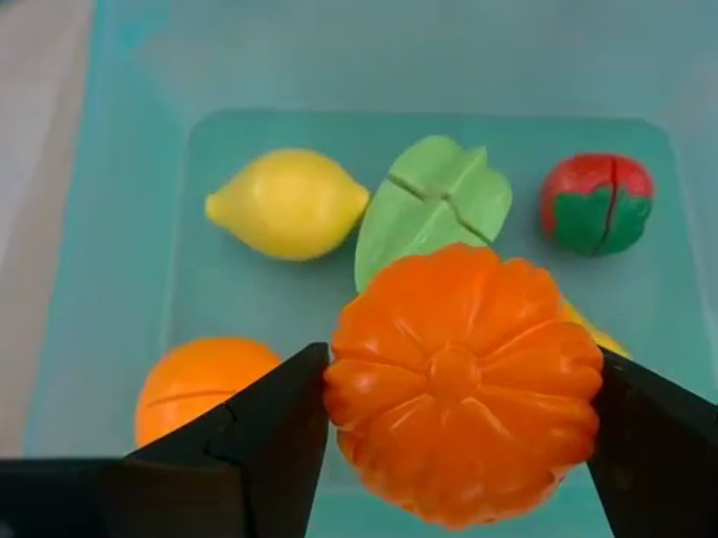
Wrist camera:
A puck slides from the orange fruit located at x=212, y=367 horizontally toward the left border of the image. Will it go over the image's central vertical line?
no
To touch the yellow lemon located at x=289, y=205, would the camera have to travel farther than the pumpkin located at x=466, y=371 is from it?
yes
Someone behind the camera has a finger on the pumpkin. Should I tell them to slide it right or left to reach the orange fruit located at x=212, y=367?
left
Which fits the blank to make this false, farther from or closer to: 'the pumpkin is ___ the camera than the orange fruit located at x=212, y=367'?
farther from
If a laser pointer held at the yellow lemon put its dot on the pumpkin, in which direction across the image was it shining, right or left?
right
